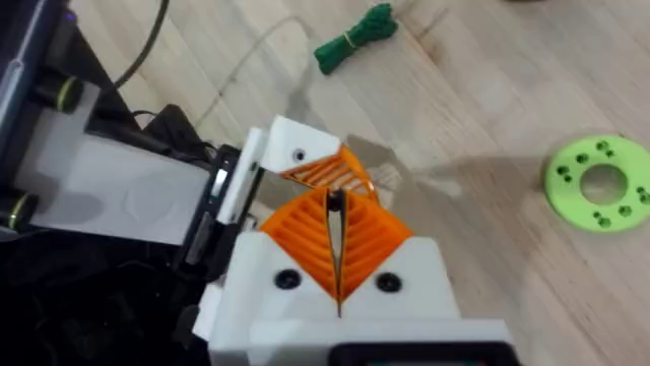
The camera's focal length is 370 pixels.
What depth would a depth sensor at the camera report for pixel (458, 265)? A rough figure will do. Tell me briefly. It's about 0.40 m away.
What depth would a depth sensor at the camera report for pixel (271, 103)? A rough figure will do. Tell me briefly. It's about 0.46 m away.
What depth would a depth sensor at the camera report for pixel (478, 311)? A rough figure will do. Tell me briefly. It's about 0.40 m away.
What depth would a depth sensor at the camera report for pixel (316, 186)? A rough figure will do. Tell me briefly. It's about 0.27 m away.
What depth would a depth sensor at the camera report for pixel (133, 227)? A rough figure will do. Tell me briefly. It's about 0.23 m away.
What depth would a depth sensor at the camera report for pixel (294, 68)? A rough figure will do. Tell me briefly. It's about 0.45 m away.
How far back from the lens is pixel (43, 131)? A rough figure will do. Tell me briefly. Roughly 0.19 m.
